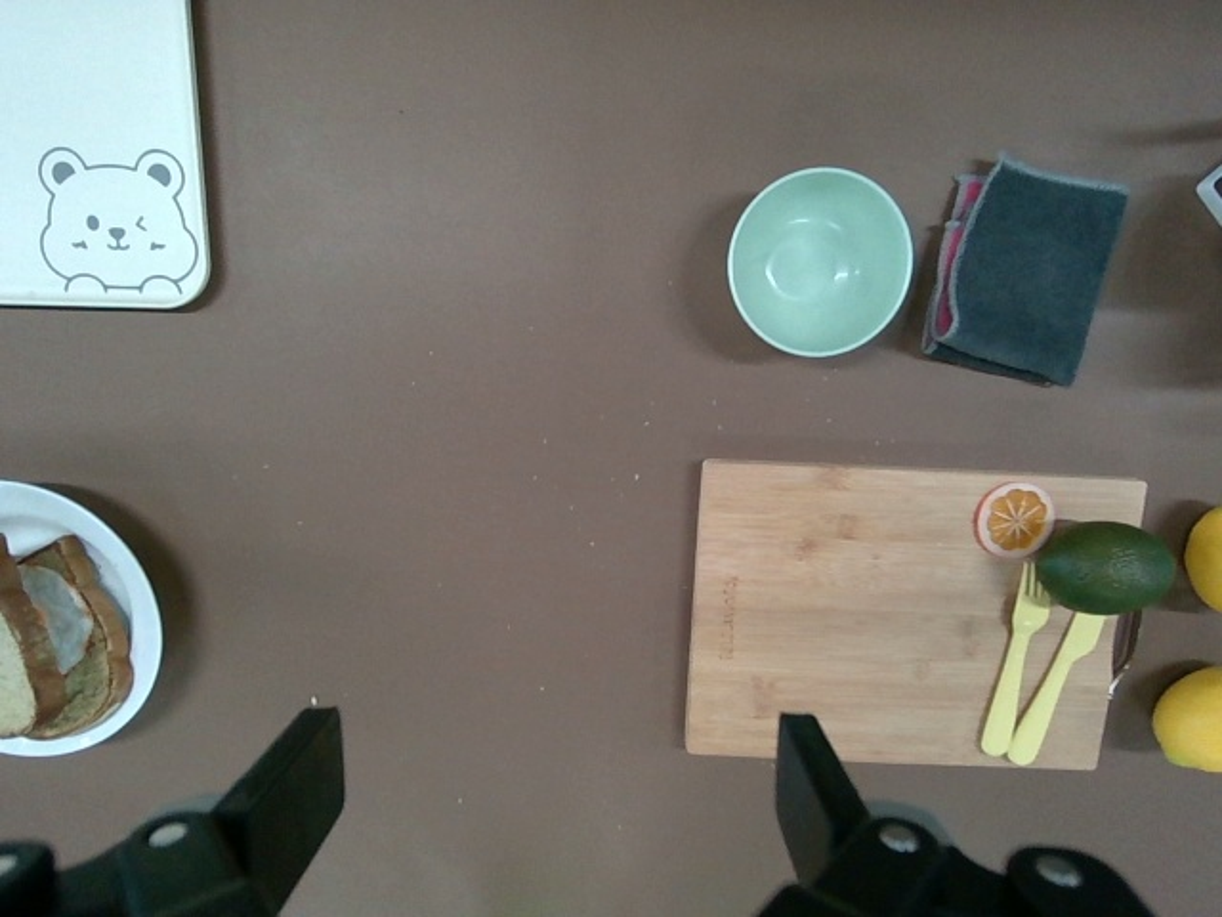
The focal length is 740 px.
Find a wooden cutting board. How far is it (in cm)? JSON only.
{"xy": [850, 602], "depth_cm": 56.2}
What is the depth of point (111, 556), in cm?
55.1
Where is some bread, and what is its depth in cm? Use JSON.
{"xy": [31, 679], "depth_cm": 51.9}
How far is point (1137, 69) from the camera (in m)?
0.503
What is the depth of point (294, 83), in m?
0.517
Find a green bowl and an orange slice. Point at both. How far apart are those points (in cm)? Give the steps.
Green bowl: pixel (821, 247), depth ≈ 51.2 cm
Orange slice: pixel (1016, 516), depth ≈ 54.2 cm
Offset across the image ≈ 24.3 cm
Depth offset = 54.2 - 51.2 = 3.0 cm
Distance = sqrt(offset across the image^2 + depth offset^2) = sqrt(24.3^2 + 3.0^2) = 24.5 cm
